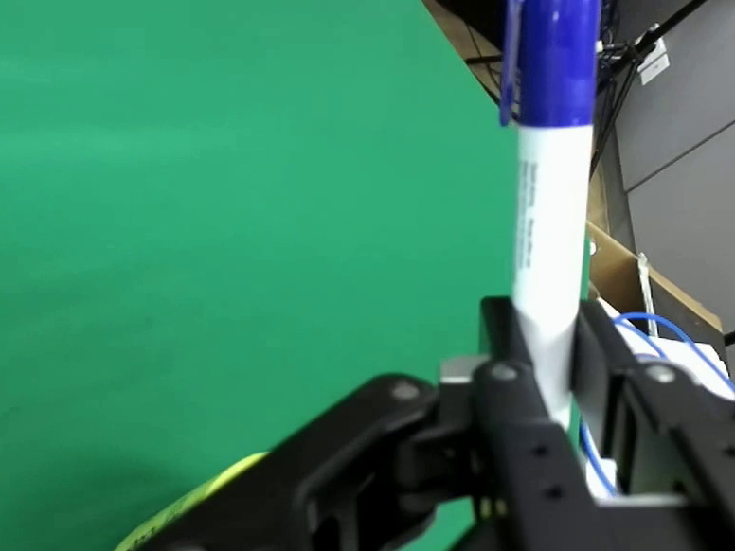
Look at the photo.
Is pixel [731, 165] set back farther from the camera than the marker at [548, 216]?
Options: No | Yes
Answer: Yes
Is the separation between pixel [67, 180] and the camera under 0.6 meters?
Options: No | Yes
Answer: Yes
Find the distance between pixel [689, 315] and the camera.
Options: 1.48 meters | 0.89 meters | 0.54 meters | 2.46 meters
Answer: 1.48 meters
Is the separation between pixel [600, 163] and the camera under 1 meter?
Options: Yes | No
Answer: No
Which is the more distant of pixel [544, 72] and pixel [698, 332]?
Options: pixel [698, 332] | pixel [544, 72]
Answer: pixel [698, 332]
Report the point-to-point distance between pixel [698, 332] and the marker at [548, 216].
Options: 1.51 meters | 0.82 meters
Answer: 1.51 meters
